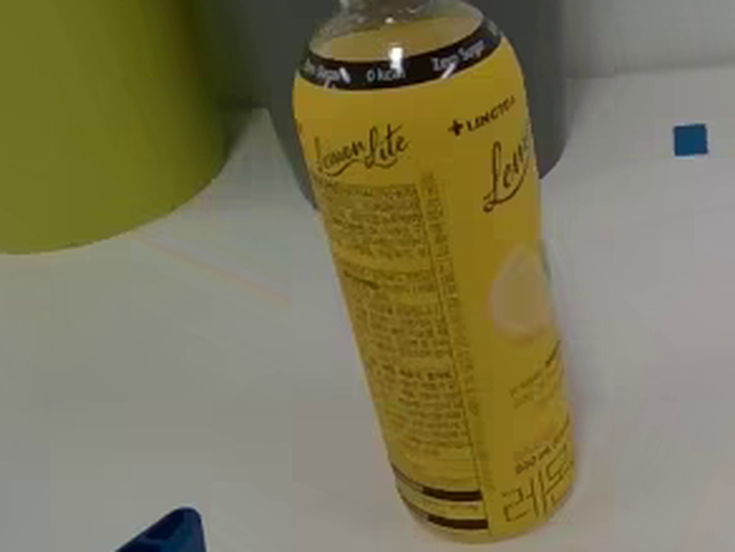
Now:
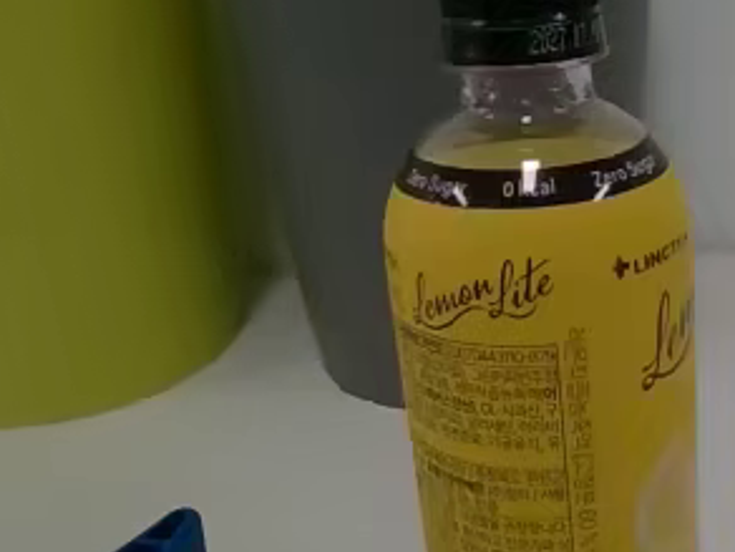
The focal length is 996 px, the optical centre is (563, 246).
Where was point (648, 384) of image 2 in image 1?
[488, 208]
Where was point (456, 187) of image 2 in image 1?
[335, 74]
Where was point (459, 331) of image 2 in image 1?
[347, 177]
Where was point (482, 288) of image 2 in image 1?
[358, 147]
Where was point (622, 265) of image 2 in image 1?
[458, 126]
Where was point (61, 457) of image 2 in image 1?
[84, 273]
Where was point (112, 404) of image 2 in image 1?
[121, 227]
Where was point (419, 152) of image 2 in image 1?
[311, 45]
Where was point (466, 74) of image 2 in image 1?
out of view
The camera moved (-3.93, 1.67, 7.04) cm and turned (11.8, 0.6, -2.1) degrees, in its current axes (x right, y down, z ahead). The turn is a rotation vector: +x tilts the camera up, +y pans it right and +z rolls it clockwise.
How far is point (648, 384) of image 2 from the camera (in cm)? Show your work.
In image 1: (488, 208)
Lens distortion: small
With the camera's turn undone = (488, 208) rotated by (-11.8, -0.6, 2.1) degrees = (474, 412)
Shift in x = 474 - 648 = -174 px
Pixels from centre = 474 - 563 = -89 px
Depth = (focal length * move right - pixels from centre * move ahead) / shift = (996 * (-3.93) - (-89) * 7.04) / (-174) = (-3914.28 - (-626.56)) / (-174) = -3287.72 / (-174) = 18.9 cm
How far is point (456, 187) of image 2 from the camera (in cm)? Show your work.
In image 1: (335, 74)
Lens distortion: small
With the camera's turn undone = (335, 74) rotated by (-11.8, -0.6, 2.1) degrees = (330, 272)
Shift in x = 330 - 456 = -126 px
Pixels from centre = 330 - 563 = -233 px
Depth = (focal length * move right - pixels from centre * move ahead) / shift = (996 * (-3.93) - (-233) * 7.04) / (-126) = (-3914.28 - (-1640.32)) / (-126) = -2273.96 / (-126) = 18.0 cm
